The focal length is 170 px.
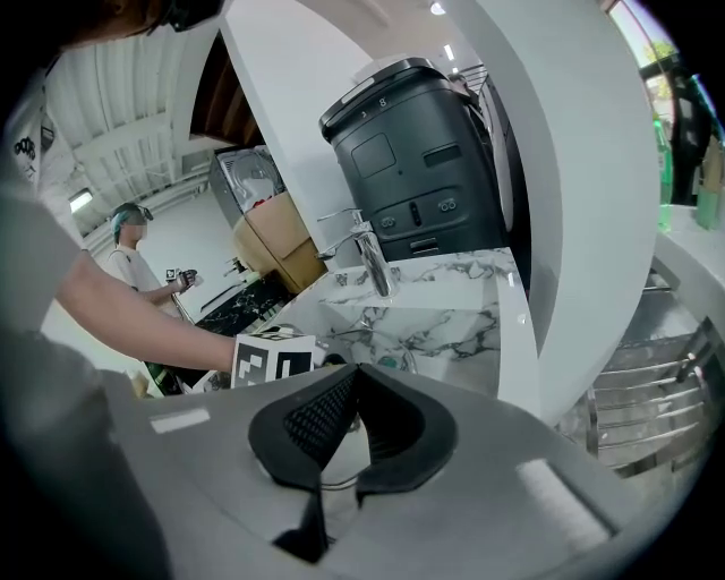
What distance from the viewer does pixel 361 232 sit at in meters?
0.279

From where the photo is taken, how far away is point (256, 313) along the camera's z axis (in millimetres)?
709

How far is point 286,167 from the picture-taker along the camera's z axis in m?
0.653

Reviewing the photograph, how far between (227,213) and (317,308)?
1784mm

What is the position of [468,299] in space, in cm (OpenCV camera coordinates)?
(16.0, 2.5, 22.9)

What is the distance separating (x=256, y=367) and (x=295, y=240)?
2.407ft

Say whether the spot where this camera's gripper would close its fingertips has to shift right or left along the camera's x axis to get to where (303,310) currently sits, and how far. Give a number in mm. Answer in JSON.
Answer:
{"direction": "left", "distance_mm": 137}

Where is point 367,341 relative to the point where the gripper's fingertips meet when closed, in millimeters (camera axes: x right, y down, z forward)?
(23, 89, 293)

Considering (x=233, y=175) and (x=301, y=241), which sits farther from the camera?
(x=233, y=175)

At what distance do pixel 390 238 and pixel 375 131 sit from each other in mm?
394

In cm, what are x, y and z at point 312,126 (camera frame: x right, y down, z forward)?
(-26.0, -83.5, 70.5)

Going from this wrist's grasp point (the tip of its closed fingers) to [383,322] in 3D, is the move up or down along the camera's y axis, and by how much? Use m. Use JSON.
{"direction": "down", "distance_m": 0.025}

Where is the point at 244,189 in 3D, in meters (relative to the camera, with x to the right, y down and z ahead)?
(-1.042, -0.831, 1.245)

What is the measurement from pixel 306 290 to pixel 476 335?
38.7cm

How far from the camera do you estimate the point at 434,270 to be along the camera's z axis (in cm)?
29.6

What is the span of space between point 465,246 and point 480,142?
1.197ft

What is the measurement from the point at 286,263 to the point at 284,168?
1.459 feet

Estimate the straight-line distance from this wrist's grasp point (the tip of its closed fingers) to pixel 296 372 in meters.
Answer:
0.080

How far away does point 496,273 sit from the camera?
0.189 metres

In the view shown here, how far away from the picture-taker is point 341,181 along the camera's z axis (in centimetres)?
86.1

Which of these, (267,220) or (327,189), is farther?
(327,189)

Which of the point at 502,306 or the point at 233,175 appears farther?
the point at 233,175

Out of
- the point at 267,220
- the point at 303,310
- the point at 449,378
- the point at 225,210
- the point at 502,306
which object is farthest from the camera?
the point at 225,210

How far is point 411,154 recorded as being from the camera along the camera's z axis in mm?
459

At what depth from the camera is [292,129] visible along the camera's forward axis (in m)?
0.628

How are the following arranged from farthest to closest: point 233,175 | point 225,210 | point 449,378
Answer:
point 225,210, point 233,175, point 449,378

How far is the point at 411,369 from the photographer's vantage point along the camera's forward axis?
305 mm
